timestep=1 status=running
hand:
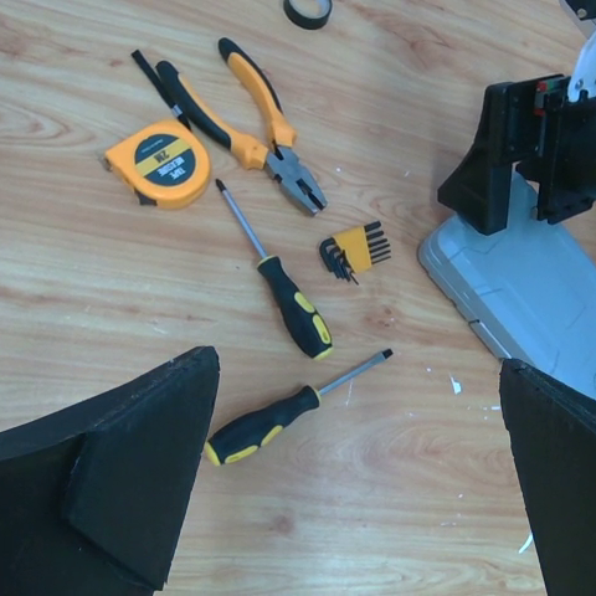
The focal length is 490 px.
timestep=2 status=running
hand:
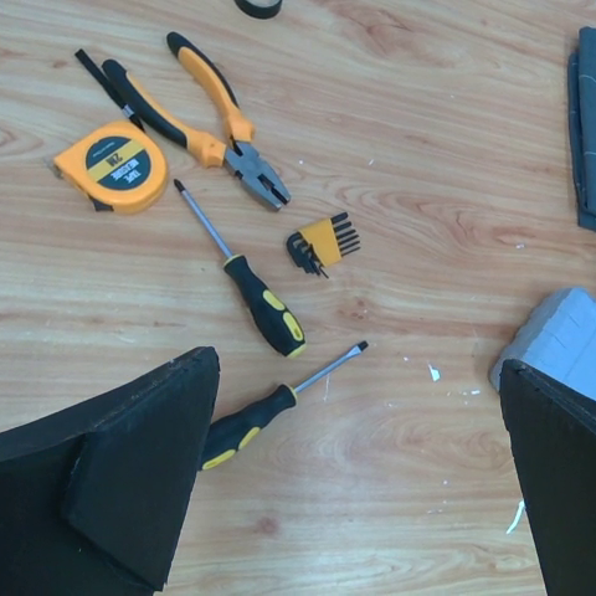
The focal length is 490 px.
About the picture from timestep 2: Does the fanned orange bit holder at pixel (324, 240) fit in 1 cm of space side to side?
No.
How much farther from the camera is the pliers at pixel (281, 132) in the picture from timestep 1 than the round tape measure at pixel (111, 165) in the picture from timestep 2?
5.2 cm.
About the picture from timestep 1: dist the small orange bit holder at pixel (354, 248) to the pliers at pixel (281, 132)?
10.8 cm.
